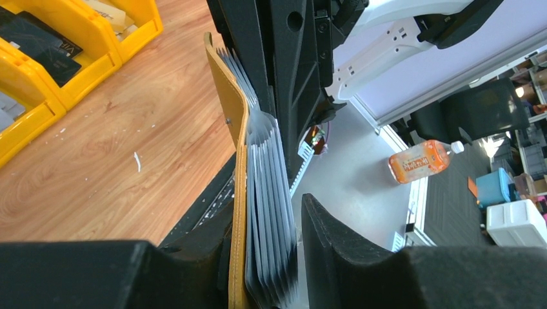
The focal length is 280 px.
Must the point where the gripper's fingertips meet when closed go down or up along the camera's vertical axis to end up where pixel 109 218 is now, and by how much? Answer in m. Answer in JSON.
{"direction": "down", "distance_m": 0.068}

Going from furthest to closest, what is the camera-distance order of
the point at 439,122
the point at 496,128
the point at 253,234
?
the point at 439,122, the point at 496,128, the point at 253,234

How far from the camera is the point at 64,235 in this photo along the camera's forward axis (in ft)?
1.16

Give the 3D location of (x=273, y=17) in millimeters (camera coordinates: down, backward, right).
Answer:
(-67, -132, -3)

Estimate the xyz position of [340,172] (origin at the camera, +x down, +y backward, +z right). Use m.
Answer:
(0.039, -0.735, 0.165)

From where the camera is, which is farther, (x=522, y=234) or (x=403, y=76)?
(x=522, y=234)

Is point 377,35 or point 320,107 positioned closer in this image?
point 320,107

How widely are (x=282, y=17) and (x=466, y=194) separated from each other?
3951 millimetres

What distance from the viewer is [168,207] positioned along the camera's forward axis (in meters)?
0.44

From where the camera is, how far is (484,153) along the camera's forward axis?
431.0cm

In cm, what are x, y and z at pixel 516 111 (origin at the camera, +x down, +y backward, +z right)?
(-35.3, -212.1, 183.5)

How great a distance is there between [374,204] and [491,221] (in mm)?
3294

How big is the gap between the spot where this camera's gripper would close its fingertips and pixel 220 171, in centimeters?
39.0

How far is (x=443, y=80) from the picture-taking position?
770mm

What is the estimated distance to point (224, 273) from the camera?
7.5cm

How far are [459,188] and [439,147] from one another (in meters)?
3.02

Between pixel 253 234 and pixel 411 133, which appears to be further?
pixel 411 133

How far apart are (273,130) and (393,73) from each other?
2.648 feet

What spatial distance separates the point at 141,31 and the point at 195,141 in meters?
0.21

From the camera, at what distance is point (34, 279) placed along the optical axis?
0.03 m

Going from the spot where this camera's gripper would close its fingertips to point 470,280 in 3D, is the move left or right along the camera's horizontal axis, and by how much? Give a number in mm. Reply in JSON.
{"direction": "right", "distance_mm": 23}

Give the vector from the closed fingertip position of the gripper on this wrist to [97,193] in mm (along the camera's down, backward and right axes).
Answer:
(33, -242, -257)

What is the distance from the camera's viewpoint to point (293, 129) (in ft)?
0.50

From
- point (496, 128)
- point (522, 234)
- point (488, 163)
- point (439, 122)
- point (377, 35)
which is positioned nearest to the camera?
point (377, 35)

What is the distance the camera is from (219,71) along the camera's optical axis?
137mm

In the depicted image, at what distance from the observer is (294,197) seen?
0.61m

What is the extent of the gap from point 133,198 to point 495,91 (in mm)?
2837
